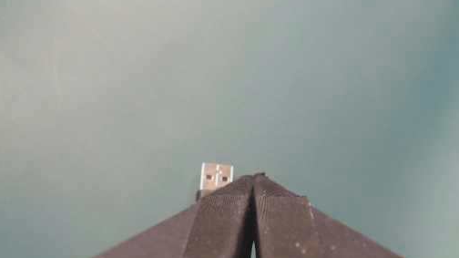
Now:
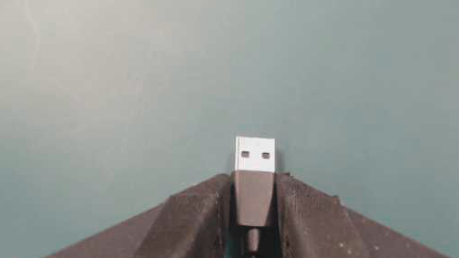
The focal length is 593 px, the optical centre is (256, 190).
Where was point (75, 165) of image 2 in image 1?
[126, 216]
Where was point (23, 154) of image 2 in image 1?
[84, 196]
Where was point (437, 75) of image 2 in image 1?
[430, 213]
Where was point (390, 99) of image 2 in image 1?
[390, 223]
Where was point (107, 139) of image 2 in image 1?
[157, 201]
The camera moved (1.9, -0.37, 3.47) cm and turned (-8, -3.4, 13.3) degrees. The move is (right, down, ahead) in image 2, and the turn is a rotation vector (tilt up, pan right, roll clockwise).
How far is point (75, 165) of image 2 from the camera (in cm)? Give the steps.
Match in image 1: (126, 216)
Lens distortion: small
With the camera's turn undone = (126, 216) rotated by (8, 3.4, -13.3) degrees = (162, 159)
Disparity in x = 162 - 75 = 87 px
Pixels from centre = 162 - 256 = -94 px
Depth = (focal length × move right - pixels from centre × move ahead) / disparity = (593 × 1.9 - (-94) × 3.47) / 87 = (1126.7 - (-326.18)) / 87 = 1452.88 / 87 = 16.7 cm
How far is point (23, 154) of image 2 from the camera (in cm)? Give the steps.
Match in image 1: (84, 196)
Lens distortion: small
With the camera's turn undone = (84, 196) rotated by (8, 3.4, -13.3) degrees = (117, 149)
Disparity in x = 117 - 23 = 94 px
Pixels from centre = 117 - 256 = -139 px
Depth = (focal length × move right - pixels from centre × move ahead) / disparity = (593 × 1.9 - (-139) × 3.47) / 94 = (1126.7 - (-482.33)) / 94 = 1609.03 / 94 = 17.1 cm
